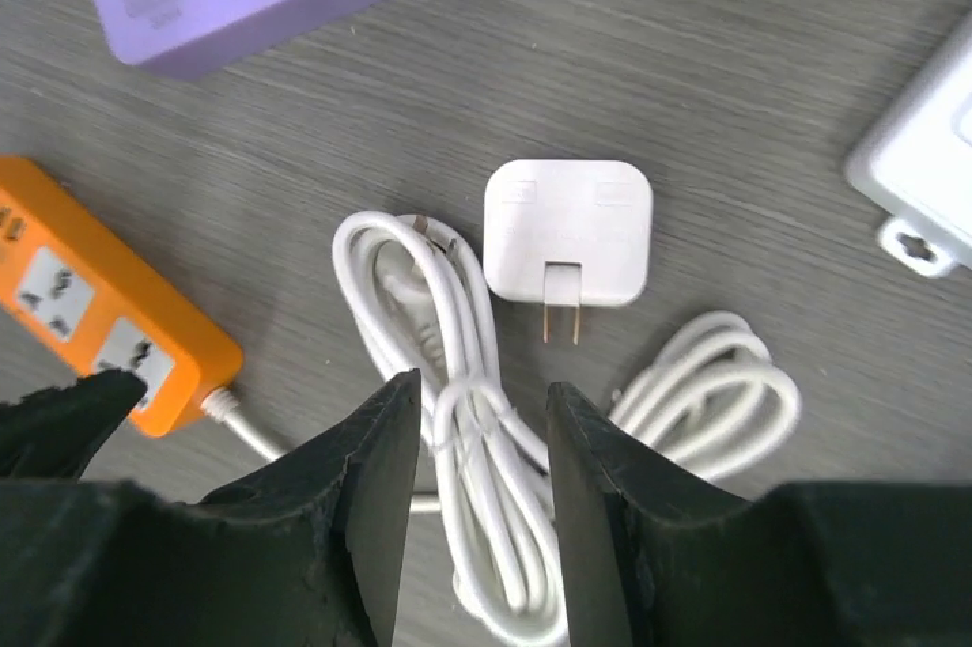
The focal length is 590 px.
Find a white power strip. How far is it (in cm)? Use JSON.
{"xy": [957, 163], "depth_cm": 18.6}
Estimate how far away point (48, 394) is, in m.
0.17
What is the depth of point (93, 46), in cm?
27.6
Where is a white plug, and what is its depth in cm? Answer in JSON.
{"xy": [564, 205], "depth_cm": 22.8}
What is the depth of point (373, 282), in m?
0.24
